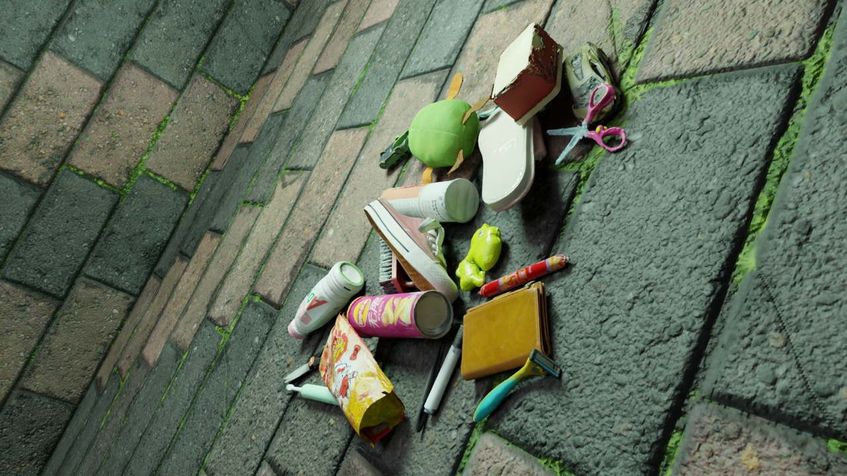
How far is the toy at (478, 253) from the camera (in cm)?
89.3
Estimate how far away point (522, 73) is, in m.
0.878
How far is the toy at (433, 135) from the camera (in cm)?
109.2
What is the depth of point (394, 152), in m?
1.256
